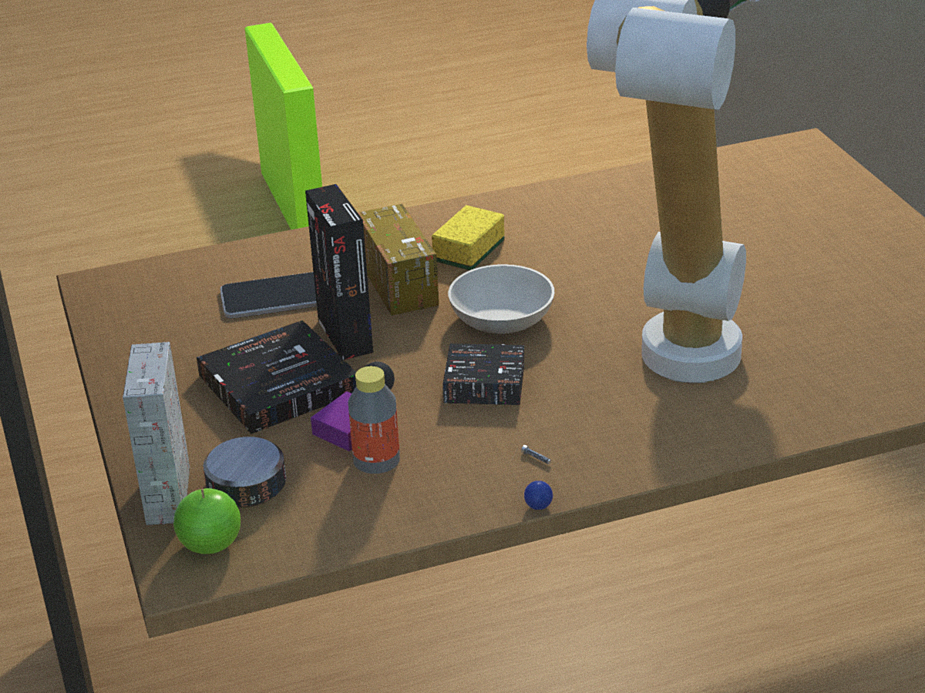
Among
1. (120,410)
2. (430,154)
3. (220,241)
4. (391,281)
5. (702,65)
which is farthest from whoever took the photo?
(430,154)

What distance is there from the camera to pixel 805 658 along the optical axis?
2.34 m

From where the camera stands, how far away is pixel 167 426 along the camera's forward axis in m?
1.62

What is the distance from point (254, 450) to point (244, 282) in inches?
15.45

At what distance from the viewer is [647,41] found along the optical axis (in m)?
1.55

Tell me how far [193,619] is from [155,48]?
2904 millimetres

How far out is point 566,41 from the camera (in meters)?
4.20

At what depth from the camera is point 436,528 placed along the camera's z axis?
167.3 centimetres

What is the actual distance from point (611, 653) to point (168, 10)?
2714 mm

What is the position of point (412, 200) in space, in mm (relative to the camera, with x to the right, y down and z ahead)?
(-109, -315, 3520)

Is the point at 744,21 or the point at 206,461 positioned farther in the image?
the point at 744,21

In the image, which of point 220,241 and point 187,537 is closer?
point 187,537

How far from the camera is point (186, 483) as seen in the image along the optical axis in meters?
1.74

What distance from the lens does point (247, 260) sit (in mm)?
2137

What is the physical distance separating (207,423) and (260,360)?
103 mm

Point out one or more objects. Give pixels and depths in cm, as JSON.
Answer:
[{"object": "bolt", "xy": [534, 454], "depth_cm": 176.0}, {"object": "box", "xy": [156, 430], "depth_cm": 162.7}]

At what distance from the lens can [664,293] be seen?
183.0 centimetres

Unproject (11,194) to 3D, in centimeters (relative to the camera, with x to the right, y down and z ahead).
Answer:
(-99.7, -33.6, 360.8)
